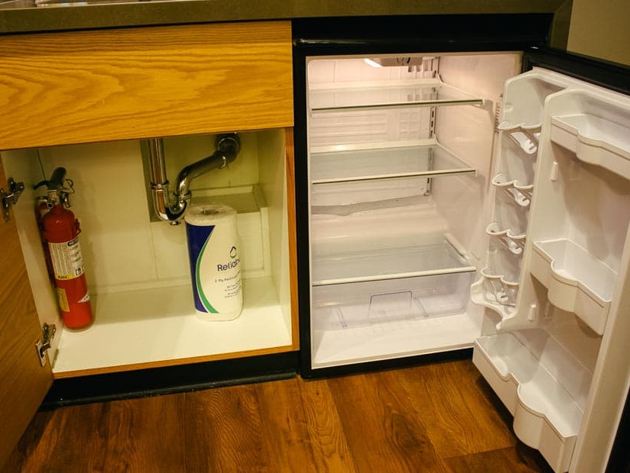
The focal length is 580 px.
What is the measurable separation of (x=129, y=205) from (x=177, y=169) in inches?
6.6

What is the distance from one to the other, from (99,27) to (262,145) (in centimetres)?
60

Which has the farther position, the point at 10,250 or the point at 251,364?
the point at 251,364

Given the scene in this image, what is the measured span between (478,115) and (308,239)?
1.88 feet

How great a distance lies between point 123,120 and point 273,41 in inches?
12.9

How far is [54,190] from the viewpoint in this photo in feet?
4.50

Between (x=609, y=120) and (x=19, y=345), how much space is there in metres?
1.21

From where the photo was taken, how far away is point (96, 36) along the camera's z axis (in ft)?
3.47

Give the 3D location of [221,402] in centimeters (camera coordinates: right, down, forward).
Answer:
(-23, 41, 143)

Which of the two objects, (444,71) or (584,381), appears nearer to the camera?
(584,381)

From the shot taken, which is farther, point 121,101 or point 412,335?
point 412,335

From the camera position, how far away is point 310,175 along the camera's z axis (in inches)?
50.2

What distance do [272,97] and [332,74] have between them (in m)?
0.58

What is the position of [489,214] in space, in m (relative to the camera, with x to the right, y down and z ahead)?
(0.44, -0.05, 1.46)

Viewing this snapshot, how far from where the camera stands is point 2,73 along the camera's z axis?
3.46 ft

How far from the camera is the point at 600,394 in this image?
39.2 inches

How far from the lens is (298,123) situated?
121 cm

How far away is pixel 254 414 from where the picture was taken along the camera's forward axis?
139cm

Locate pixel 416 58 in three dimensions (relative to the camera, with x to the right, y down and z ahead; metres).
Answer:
(0.26, -0.46, 1.50)

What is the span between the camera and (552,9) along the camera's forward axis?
1208mm

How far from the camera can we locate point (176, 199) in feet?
5.10
